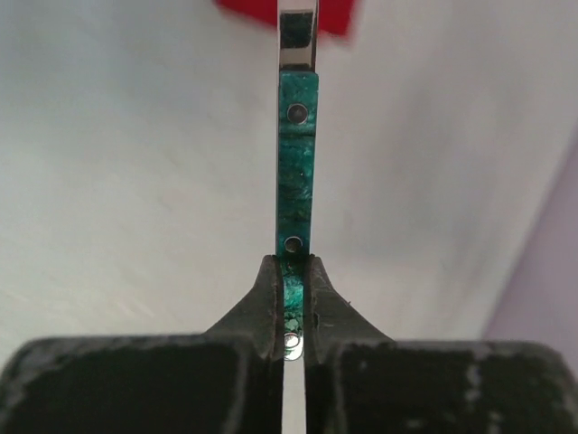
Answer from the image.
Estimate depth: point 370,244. 338 mm
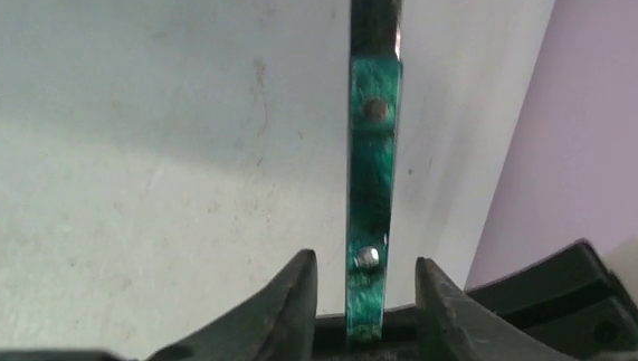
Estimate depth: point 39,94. 183 mm
